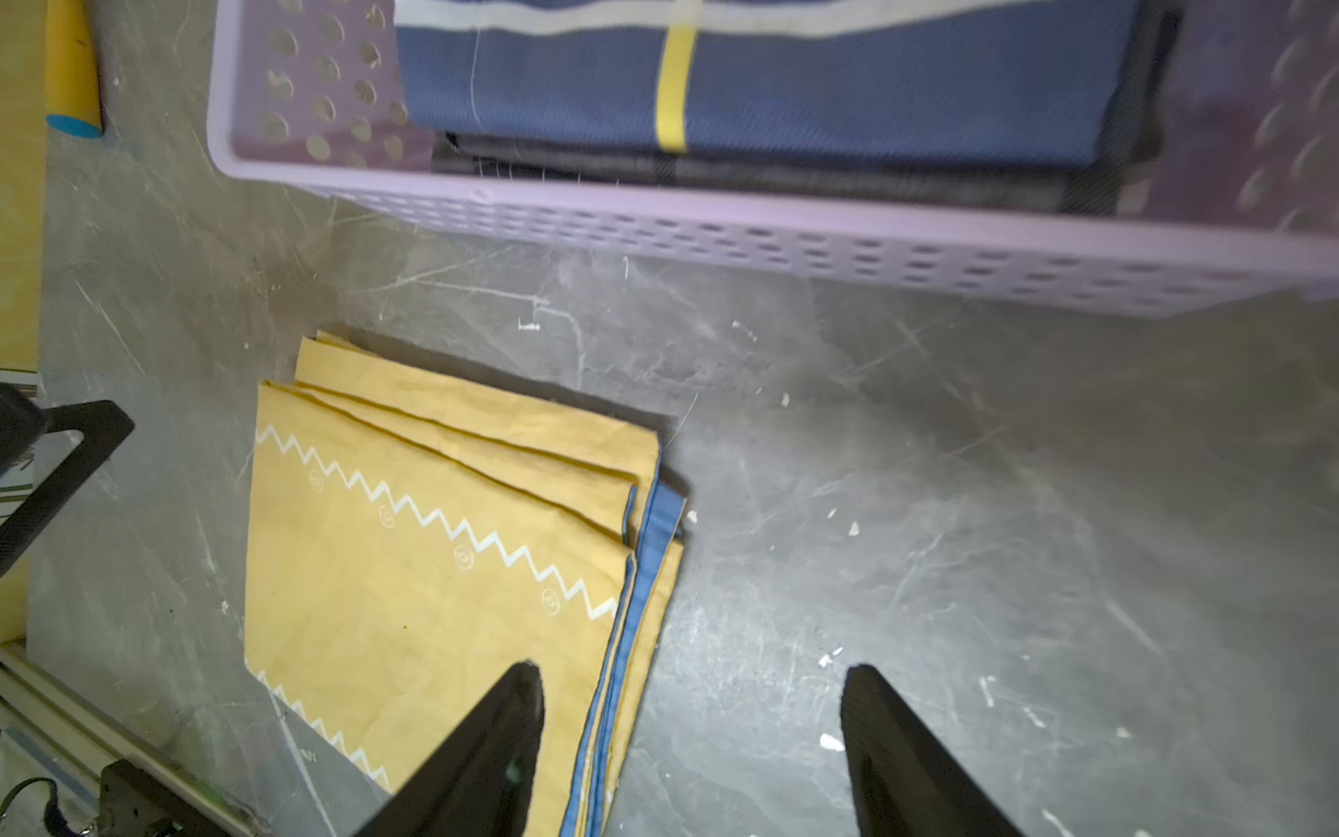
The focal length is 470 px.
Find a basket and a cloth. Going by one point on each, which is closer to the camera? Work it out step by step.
Basket: at (309, 120), depth ≈ 19.7 cm
Cloth: at (936, 82), depth ≈ 12.2 cm
Comparison: 12.2 < 19.7
Closer: cloth
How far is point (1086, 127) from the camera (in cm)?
11.4
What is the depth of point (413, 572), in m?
0.243
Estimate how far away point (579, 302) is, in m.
0.223
